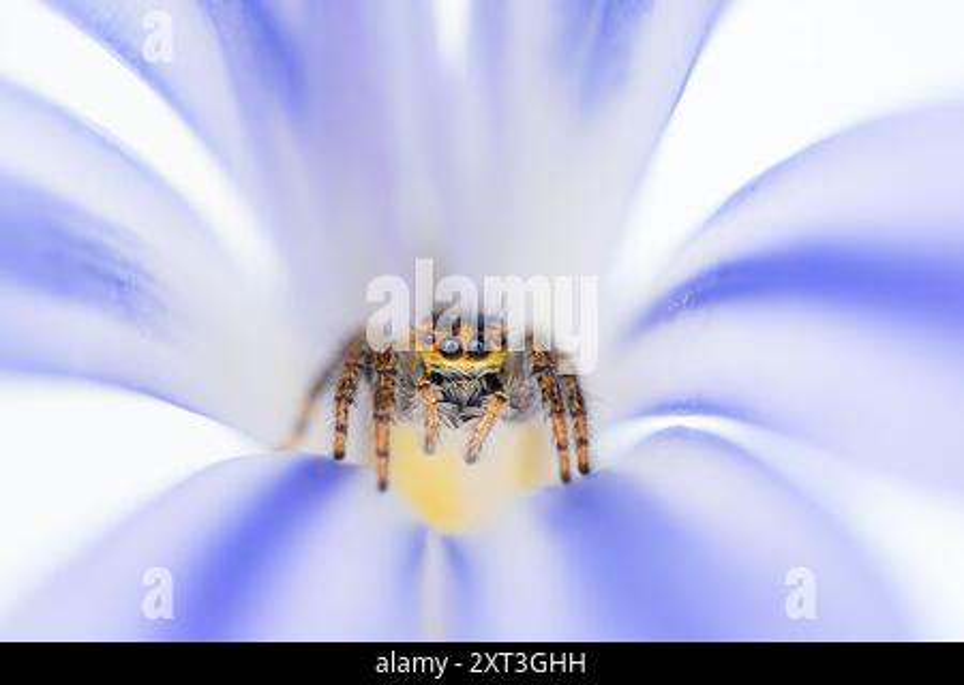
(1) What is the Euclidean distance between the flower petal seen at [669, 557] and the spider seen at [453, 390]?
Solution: 1.1 cm.
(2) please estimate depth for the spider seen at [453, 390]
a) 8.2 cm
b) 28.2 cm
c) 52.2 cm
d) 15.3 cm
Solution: a)
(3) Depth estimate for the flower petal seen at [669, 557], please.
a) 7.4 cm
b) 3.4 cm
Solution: a)
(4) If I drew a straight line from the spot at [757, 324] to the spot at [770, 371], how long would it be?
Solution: 0.2 cm.
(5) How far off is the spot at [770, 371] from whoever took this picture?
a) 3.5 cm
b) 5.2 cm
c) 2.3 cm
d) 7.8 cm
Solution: d)
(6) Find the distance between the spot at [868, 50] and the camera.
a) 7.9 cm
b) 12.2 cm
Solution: a)
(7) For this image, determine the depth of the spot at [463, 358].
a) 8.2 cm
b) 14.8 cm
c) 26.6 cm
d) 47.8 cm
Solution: a)
